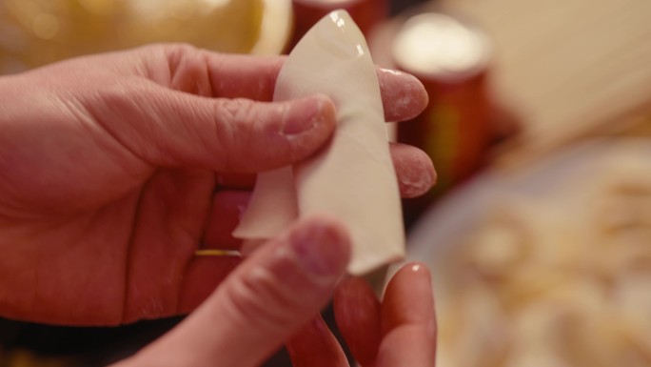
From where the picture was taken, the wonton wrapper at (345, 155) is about 350 mm away.
